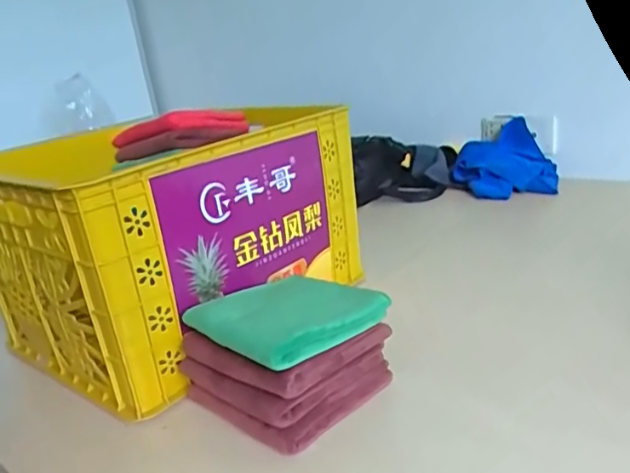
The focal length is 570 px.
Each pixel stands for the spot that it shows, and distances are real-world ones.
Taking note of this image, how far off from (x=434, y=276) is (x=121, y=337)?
2.222 ft

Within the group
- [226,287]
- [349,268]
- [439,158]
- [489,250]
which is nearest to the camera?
[226,287]

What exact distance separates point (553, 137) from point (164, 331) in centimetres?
121.7

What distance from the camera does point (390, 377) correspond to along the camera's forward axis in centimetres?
68.5

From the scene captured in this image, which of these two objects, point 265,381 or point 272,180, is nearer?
point 265,381

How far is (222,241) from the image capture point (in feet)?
2.430

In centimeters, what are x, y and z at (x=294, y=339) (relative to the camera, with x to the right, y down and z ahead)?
(-2.1, 10.3, 56.3)

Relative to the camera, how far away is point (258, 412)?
23.36 inches

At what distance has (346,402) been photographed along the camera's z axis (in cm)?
63.5

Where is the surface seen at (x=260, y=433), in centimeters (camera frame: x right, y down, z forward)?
(-5.8, 21.1, 60.8)

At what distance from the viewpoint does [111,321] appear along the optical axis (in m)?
0.643

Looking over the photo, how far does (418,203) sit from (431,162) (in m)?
0.291

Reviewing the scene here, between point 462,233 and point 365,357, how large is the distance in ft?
2.369

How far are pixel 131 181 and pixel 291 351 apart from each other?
27.3cm

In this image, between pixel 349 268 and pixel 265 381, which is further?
pixel 349 268

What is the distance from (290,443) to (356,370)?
11.5cm

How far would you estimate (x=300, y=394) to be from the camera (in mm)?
578

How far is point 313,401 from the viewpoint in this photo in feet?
1.961

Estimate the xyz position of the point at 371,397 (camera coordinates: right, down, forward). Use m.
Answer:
(0.066, 0.187, 0.657)

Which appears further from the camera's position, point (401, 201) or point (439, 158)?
point (439, 158)

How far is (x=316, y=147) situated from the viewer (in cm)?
89.0

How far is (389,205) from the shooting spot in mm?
1459

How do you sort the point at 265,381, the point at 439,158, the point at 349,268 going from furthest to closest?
the point at 439,158 → the point at 349,268 → the point at 265,381
